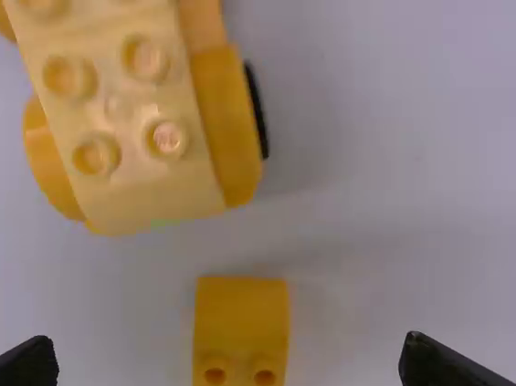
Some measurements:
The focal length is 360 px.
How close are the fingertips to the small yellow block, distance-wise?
1.7 centimetres
